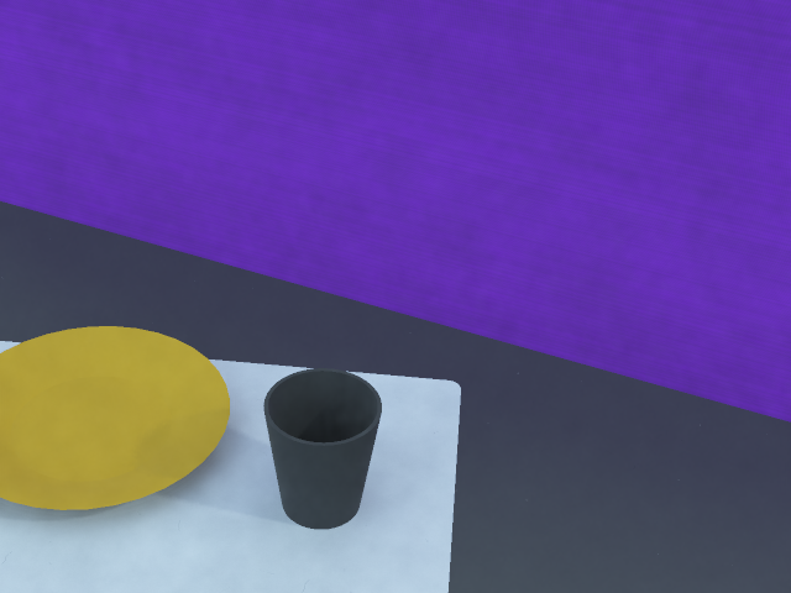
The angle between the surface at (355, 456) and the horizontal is 82 deg.
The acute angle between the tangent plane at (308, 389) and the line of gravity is 8 deg.
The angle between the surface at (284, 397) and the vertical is 8 deg.
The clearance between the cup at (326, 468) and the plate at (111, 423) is 5 cm.
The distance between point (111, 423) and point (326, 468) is 21 cm.
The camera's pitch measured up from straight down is 54 deg.
